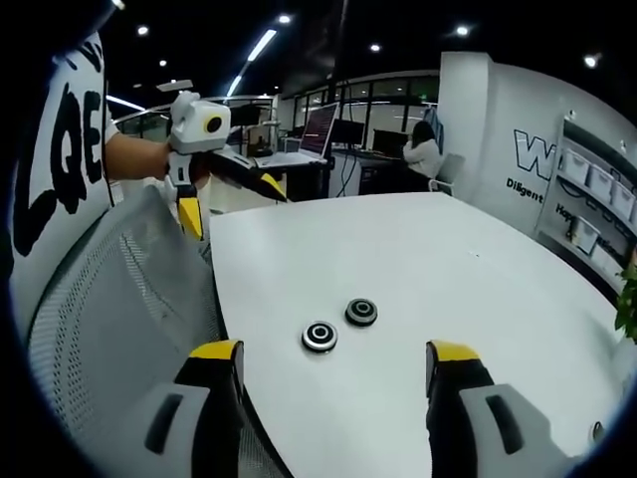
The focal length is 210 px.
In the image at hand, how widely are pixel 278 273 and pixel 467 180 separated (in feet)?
7.619

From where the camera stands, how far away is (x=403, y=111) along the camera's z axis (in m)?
3.030

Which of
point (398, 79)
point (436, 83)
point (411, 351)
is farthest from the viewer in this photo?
point (398, 79)

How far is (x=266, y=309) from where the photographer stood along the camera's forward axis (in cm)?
28.2

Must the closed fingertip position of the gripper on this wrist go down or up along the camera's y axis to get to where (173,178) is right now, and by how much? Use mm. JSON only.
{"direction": "up", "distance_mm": 137}

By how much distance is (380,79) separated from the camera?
3116mm

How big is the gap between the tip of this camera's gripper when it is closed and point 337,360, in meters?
0.121

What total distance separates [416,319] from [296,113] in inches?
217.34

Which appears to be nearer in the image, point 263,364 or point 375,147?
point 263,364

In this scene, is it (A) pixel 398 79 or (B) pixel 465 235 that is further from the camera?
(A) pixel 398 79

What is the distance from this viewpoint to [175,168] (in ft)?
0.618

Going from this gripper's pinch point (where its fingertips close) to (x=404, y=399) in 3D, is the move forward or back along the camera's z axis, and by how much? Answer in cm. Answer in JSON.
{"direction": "forward", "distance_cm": 4.9}

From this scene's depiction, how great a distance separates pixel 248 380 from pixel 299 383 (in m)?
0.057

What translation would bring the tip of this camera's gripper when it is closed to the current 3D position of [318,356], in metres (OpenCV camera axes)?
(-0.017, 0.070, 0.100)

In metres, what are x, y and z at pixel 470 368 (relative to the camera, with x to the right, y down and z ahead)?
(0.062, 0.054, 0.064)

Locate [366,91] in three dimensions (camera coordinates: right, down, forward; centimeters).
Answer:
(79.3, -321.6, 350.5)

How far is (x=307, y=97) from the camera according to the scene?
4.276m

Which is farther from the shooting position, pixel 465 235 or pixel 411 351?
pixel 465 235

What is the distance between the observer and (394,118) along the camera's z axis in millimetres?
3237

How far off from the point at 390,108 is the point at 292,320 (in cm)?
416.3

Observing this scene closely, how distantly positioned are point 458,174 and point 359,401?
241.9 centimetres

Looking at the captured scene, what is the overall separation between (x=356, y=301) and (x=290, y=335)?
0.340ft

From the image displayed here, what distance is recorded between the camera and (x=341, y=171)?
2248 mm

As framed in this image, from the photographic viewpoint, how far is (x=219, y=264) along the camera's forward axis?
1.166 ft

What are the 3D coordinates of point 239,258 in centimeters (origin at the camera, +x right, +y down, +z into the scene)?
(-17.2, 2.6, 37.9)

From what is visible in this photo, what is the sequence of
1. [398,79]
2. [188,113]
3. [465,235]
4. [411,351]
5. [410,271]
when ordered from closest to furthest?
1. [188,113]
2. [411,351]
3. [410,271]
4. [465,235]
5. [398,79]

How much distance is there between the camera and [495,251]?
1.654 feet
